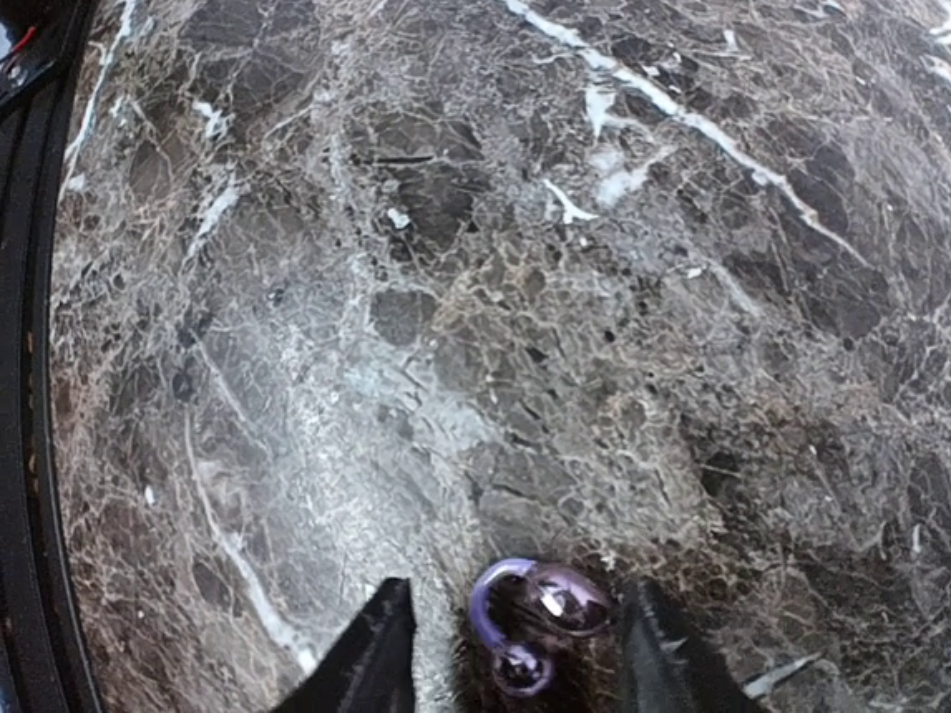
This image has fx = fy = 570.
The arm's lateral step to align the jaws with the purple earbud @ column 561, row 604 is 0.9 centimeters right.
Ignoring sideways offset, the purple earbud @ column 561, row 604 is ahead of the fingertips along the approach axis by 0.9 centimeters.
